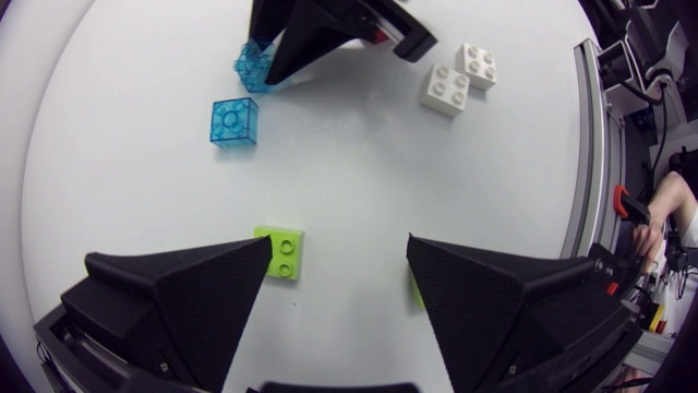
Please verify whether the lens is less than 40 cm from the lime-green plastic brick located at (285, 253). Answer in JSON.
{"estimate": true}
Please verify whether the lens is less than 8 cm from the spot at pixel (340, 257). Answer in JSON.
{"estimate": false}
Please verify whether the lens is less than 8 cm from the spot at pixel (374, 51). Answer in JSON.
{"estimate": false}
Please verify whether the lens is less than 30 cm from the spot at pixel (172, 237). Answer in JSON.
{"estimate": true}
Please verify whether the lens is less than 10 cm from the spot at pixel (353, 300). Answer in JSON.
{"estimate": false}
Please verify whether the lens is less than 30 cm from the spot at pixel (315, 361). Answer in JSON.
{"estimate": true}
